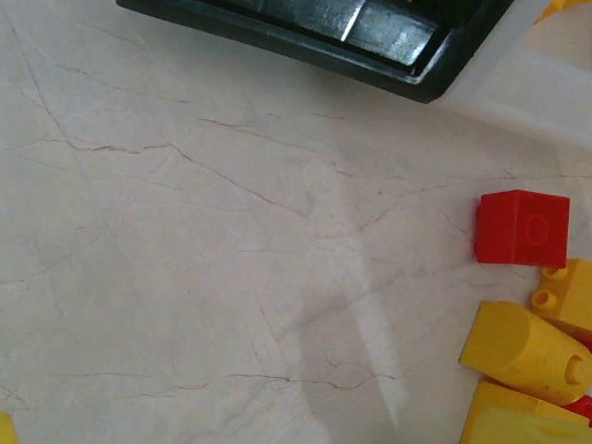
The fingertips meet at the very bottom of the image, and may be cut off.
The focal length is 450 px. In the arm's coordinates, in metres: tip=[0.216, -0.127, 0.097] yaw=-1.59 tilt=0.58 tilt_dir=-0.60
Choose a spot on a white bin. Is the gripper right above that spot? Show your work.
White bin: pixel (557, 88)
Spot straight below the gripper: (168, 361)
Error right in the image ≈ 0.140 m
Error up in the image ≈ 0.103 m
Image right, in the arm's axes = (cos(yaw), sin(yaw)) = (cos(-1.59), sin(-1.59)) = (-0.019, -1.000)
Image up, in the arm's axes = (-sin(yaw), cos(yaw)) = (1.000, -0.019)
Move = error right · image right + error up · image up = 0.140 · (-0.019, -1.000) + 0.103 · (1.000, -0.019) = (0.100, -0.142) m
New position = tip + move = (0.216, -0.127) + (0.100, -0.142) = (0.316, -0.269) m
Length of the move = √(0.100² + (-0.142)²) = 0.174 m
Lined up (within 0.02 m)? 0.174 ≥ 0.02, so no
